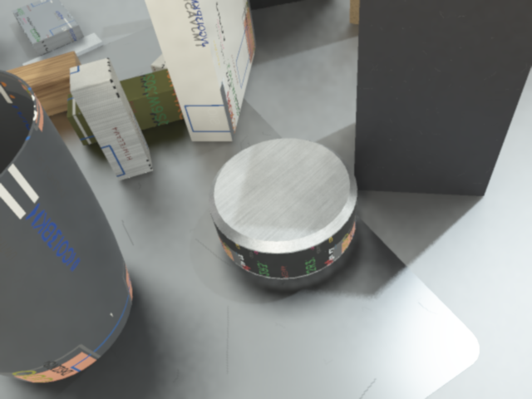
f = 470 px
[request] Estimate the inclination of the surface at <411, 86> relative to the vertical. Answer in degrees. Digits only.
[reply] 0
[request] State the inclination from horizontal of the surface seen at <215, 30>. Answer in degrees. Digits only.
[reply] 90
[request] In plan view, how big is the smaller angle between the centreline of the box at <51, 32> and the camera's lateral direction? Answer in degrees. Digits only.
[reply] 57
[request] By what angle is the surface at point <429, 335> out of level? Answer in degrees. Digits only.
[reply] 0
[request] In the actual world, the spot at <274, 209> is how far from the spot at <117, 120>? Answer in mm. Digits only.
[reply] 120
